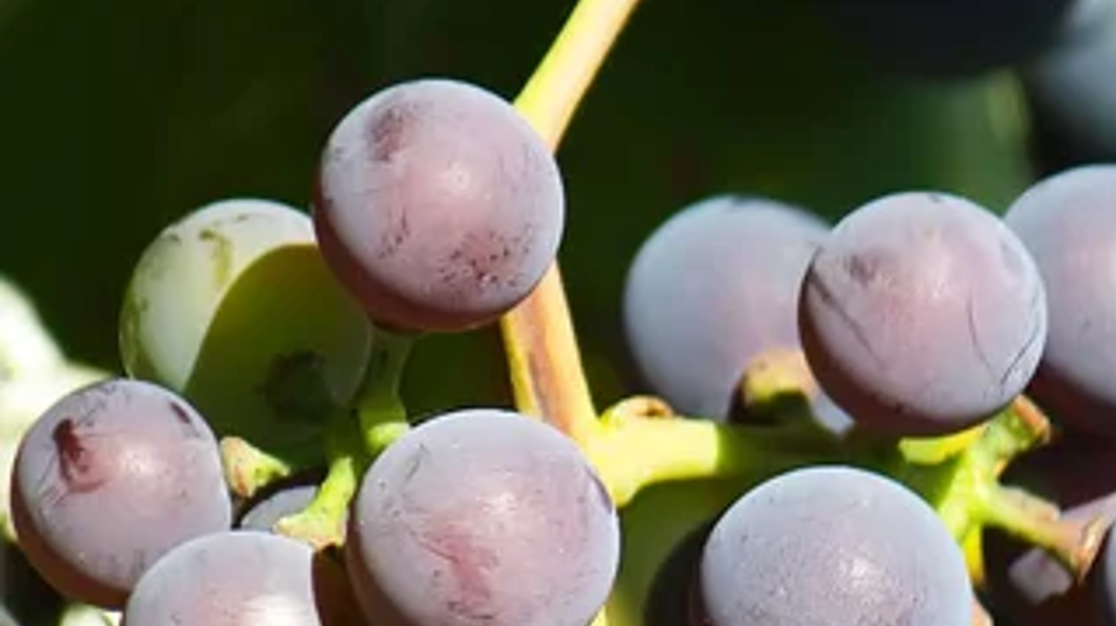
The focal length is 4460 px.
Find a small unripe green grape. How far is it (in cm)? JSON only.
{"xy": [246, 323], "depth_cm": 25.7}
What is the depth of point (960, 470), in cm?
26.3
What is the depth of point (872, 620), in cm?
24.5
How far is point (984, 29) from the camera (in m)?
0.315
